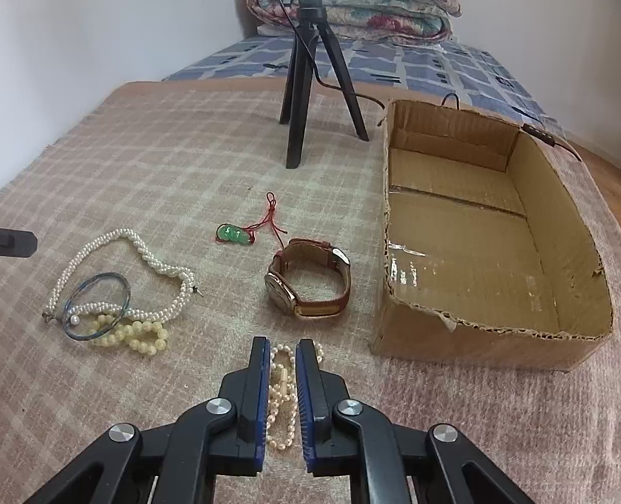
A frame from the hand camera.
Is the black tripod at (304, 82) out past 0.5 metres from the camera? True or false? false
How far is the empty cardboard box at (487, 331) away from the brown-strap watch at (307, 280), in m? 0.133 metres
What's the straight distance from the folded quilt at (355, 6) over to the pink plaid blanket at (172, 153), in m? 0.940 metres
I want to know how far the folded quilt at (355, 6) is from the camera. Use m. 0.836 metres
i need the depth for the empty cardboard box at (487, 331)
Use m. 0.130 metres
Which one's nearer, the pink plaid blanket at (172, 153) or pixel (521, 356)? pixel (521, 356)
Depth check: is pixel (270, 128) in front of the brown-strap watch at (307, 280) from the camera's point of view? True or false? false
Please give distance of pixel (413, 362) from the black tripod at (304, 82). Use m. 0.278 metres
